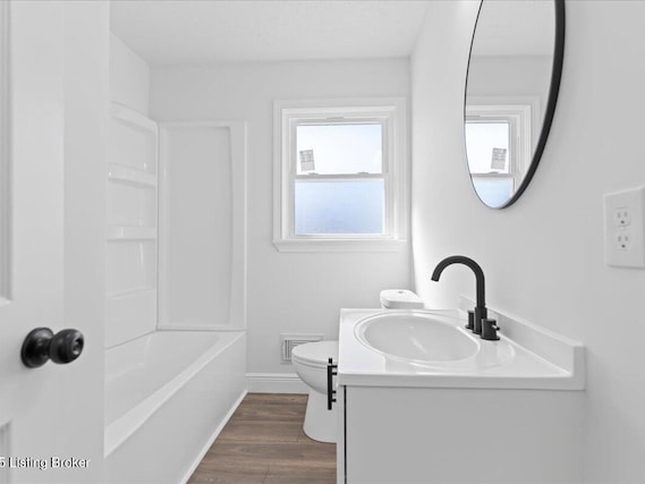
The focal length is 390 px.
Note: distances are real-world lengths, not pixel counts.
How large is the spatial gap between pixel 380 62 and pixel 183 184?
5.25 feet

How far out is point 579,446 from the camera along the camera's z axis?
2.61ft

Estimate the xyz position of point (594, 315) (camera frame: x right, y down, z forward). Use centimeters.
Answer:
(54, 15, 77)

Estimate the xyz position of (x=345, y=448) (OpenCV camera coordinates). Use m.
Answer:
(0.05, 0.42, 0.80)

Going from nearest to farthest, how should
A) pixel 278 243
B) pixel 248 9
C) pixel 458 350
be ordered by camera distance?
pixel 458 350, pixel 248 9, pixel 278 243

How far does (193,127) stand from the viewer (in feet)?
8.97

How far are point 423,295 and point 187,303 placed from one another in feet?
5.29

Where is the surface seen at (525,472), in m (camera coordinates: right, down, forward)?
(0.41, 0.46, 0.78)

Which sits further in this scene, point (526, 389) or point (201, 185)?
point (201, 185)

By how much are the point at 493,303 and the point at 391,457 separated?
0.70 meters

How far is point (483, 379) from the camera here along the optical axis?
2.63 ft

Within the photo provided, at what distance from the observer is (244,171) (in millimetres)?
2682

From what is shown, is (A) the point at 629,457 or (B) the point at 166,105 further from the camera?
(B) the point at 166,105

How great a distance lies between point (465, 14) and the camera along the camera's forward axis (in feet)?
5.10

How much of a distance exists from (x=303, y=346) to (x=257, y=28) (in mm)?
1895

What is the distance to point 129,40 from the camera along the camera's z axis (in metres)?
2.47

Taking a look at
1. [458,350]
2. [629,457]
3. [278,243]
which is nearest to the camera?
[629,457]

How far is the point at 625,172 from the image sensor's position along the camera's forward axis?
68cm

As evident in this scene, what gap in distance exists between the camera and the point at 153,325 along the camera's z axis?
8.92ft

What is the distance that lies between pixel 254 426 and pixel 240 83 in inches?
87.3

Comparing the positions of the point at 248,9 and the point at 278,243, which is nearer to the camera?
the point at 248,9

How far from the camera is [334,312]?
2666 millimetres

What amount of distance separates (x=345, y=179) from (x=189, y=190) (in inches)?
43.0
